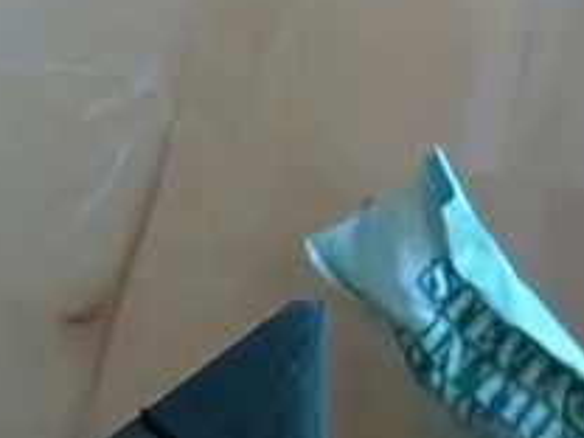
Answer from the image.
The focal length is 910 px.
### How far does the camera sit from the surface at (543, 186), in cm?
12.9

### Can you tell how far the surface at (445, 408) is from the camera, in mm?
118

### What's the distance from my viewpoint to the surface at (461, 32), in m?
0.138

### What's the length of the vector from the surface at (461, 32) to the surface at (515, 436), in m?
0.061

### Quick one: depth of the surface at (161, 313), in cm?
13.5

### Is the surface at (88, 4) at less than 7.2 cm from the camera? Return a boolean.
false

